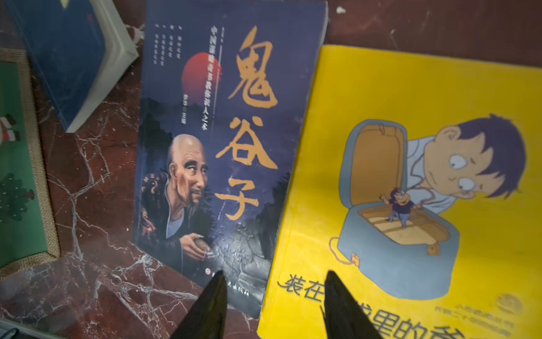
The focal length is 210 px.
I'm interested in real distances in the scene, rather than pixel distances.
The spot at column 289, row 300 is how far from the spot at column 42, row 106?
~354 mm
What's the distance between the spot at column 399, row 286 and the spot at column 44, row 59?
~389 mm
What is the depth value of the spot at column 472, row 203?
~113 mm
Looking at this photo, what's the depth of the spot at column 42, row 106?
~257 mm
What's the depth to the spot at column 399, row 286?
~133 mm
